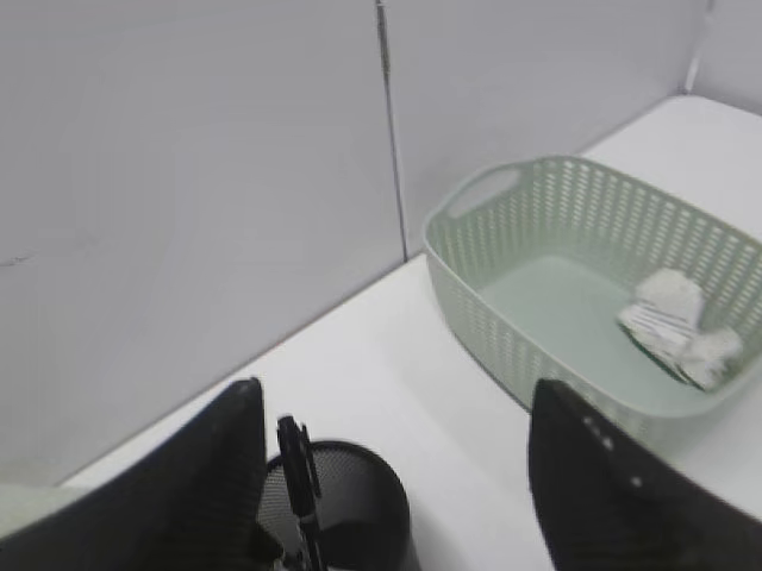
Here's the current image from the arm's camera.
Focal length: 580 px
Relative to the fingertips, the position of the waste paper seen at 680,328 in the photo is higher.
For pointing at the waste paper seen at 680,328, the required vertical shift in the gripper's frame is down.
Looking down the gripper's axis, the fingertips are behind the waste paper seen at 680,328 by 252 millimeters.
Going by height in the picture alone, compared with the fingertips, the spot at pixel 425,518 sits lower.
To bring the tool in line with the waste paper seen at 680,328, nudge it right.
